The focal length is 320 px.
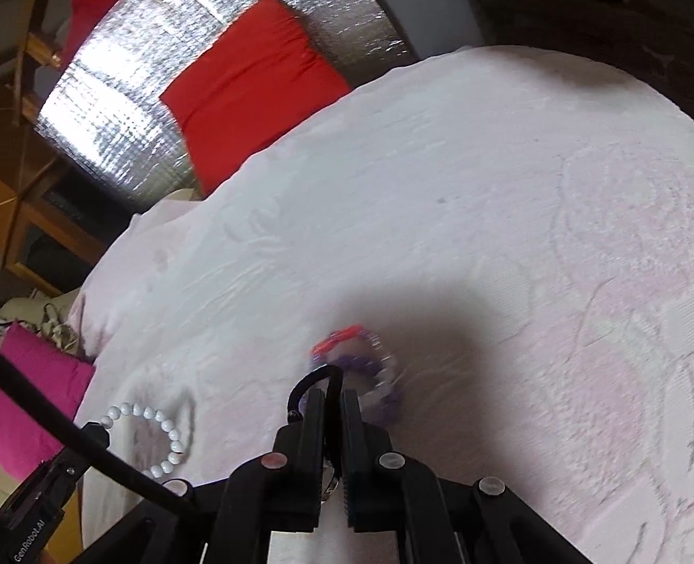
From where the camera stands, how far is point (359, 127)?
0.362 meters

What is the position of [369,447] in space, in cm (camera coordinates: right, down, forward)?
(0.7, 4.6, 8.2)

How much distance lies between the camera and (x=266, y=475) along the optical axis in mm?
67

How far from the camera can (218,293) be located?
0.312m

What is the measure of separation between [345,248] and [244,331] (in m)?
0.106

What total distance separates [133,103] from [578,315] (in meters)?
1.059

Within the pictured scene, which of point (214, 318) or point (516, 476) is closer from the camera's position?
point (516, 476)

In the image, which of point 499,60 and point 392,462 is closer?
point 392,462

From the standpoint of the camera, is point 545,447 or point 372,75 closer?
point 545,447

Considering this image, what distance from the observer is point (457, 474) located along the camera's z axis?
4.60 inches

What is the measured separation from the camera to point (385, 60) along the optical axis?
0.708 meters

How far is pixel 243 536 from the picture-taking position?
4.6cm

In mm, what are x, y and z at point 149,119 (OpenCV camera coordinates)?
(-566, -498, 734)

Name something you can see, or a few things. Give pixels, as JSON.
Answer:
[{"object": "black hook", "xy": [334, 376]}, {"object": "purple bracelets", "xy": [363, 371]}]

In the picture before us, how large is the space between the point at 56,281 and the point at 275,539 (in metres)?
1.269

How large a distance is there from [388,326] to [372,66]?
2.656 feet

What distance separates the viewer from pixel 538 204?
17.1cm

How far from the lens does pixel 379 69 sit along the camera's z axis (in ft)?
2.387
